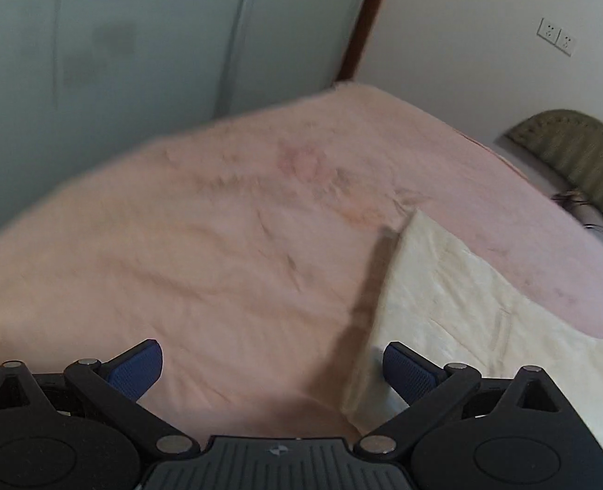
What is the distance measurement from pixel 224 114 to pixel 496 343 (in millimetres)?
858

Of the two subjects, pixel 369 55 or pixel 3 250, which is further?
pixel 369 55

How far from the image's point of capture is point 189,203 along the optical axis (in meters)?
0.222

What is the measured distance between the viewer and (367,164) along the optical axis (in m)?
0.359

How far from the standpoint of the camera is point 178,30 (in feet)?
1.848

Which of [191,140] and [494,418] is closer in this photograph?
[494,418]

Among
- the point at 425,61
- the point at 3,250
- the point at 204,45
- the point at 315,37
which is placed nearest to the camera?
the point at 3,250

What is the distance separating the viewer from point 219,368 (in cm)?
15.4

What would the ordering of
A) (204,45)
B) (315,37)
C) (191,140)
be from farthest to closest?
1. (315,37)
2. (204,45)
3. (191,140)

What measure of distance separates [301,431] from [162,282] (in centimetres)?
10.3

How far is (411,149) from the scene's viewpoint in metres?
0.454

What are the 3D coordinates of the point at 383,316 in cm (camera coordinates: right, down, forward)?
(4.9, 4.2, 20.0)

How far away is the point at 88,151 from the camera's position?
21.34 inches

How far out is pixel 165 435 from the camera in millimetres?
60

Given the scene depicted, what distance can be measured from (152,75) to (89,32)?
187mm

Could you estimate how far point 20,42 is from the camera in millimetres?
297

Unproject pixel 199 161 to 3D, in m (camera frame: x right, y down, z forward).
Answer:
(-0.081, -0.068, 0.265)

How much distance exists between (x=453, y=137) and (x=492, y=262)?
1.193ft

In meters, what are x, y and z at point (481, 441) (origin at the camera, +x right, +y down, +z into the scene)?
(0.038, 0.040, 0.056)

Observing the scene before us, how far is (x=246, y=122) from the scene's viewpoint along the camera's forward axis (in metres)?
0.343

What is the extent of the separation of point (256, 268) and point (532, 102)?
149.1cm

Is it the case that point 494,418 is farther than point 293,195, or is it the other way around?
point 293,195

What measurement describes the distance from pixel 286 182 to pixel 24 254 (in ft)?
0.653
